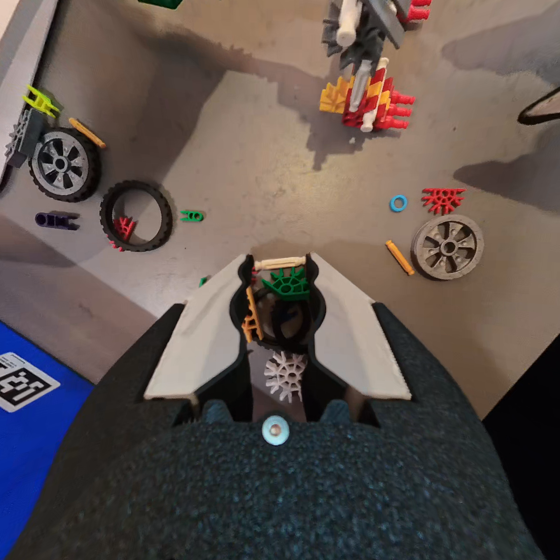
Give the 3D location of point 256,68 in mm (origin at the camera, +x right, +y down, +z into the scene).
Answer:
(-14, -127, 141)

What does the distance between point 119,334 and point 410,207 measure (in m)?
0.216

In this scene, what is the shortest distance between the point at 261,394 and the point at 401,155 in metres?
0.181

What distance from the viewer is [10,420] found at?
0.416ft

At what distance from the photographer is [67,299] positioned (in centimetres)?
17.0

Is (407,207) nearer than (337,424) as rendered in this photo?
No

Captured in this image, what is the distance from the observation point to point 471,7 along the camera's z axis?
12.8 centimetres

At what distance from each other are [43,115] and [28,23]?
10.0 cm

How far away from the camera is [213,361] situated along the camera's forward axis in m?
0.071

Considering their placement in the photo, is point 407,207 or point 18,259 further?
point 18,259

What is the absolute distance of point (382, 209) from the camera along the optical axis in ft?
0.480

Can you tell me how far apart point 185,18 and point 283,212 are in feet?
0.418

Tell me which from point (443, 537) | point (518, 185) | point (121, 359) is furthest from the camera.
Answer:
point (518, 185)

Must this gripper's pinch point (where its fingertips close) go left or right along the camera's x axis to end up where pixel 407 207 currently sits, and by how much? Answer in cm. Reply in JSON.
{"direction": "right", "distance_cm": 7.9}

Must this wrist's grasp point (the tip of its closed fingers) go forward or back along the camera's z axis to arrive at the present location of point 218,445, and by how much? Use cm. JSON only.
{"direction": "back", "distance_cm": 10.3}

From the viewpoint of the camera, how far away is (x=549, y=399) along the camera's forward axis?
0.499 ft

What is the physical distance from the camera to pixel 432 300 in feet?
0.496

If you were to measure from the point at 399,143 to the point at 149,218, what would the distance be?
16.5cm

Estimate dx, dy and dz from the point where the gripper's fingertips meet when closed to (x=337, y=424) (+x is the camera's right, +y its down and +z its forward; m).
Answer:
(0.013, 0.048, -0.099)

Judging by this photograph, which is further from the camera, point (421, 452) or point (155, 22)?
point (155, 22)

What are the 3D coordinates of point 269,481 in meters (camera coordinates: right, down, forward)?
(-0.002, 0.038, 0.044)

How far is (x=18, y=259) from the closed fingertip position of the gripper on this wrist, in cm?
18.8

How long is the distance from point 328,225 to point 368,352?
9.6 centimetres

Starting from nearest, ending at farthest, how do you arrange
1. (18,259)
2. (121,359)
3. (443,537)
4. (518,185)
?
(443,537)
(121,359)
(518,185)
(18,259)

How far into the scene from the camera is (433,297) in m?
0.151

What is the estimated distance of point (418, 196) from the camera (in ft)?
0.471

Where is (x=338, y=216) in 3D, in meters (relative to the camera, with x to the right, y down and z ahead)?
(0.037, -0.040, 0.149)
